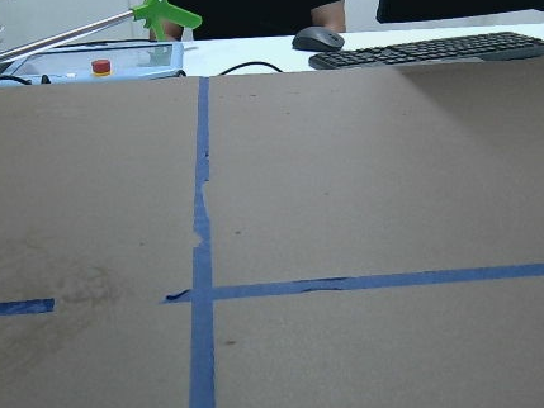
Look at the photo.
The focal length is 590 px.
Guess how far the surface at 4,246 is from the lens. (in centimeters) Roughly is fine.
The surface at 4,246 sits about 33 centimeters away.
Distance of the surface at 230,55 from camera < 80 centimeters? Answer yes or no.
No.
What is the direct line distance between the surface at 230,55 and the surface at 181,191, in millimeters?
Looks like 826 millimeters.
